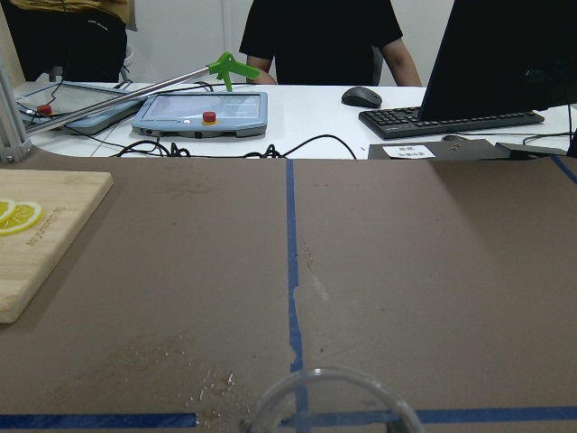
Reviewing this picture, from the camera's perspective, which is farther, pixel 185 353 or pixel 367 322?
pixel 367 322

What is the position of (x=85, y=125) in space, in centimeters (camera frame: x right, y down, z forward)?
(-43.9, -19.2, 89.5)

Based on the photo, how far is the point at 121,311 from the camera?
0.367 meters

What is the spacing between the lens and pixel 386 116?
1.000m

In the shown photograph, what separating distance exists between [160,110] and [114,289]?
2.192 ft

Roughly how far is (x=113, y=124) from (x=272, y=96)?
16.67 inches

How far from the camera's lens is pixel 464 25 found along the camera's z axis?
567 millimetres

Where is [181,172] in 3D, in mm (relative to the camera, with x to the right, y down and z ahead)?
(-148, -58, 574)

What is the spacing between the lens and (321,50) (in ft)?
4.798

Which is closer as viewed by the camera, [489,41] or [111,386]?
[111,386]

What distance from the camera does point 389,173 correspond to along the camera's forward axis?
23.06 inches

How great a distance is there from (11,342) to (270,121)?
2.516 ft

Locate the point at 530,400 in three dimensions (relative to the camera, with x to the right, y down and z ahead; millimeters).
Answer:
(178, 137, 306)

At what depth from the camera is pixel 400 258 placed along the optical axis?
1.434ft

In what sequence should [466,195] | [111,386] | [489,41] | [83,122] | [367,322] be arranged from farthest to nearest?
[83,122] → [489,41] → [466,195] → [367,322] → [111,386]

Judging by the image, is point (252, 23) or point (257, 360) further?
point (252, 23)

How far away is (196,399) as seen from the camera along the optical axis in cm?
30.1

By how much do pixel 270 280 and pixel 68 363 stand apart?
181mm

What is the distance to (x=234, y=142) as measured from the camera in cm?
89.6

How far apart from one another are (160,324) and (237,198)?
0.686ft

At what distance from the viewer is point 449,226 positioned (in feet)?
1.593

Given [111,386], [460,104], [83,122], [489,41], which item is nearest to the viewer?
[111,386]

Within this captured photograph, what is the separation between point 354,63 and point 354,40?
0.078 metres
